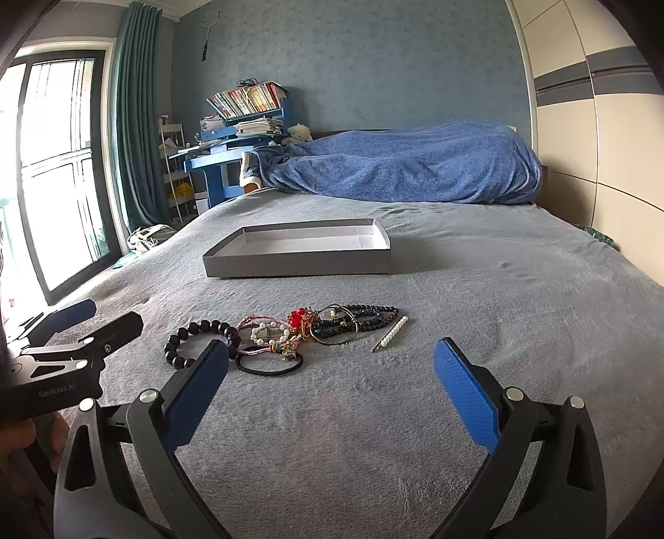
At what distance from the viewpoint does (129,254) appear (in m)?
1.504

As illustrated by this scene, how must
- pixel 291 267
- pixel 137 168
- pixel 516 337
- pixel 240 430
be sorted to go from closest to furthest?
pixel 240 430, pixel 516 337, pixel 291 267, pixel 137 168

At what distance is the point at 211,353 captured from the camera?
0.095m

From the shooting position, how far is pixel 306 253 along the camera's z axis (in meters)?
0.353

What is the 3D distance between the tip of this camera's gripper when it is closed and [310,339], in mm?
124

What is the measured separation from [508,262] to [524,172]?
70.8cm

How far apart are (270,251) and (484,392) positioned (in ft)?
1.505

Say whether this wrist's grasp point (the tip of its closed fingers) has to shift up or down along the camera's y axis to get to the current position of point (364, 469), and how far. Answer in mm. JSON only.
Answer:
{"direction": "down", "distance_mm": 84}

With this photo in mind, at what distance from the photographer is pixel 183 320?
284 mm

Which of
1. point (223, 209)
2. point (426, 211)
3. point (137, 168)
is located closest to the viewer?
point (426, 211)

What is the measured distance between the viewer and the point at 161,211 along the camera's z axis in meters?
1.838

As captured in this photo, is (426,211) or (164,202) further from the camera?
(164,202)

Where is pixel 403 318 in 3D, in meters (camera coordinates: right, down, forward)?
(0.080, 0.050, 0.263)

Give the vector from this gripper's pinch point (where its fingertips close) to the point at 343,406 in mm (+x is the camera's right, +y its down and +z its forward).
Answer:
(10, 62, 41)

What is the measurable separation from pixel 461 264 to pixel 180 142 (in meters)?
2.496

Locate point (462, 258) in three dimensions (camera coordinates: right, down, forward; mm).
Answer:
(233, -24, 404)

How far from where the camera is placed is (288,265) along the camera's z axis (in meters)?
0.365

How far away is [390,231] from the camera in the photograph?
1.842 ft

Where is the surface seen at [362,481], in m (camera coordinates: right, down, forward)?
(0.020, 0.125, 0.114)

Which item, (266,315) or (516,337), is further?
(266,315)

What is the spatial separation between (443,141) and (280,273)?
108.0cm

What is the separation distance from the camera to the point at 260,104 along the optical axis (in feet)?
5.039

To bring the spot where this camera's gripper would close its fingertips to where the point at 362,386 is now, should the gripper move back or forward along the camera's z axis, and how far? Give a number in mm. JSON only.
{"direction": "forward", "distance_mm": 58}

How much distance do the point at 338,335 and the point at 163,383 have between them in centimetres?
18.2

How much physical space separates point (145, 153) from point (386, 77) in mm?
1999

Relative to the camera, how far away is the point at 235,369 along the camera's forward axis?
0.210 meters
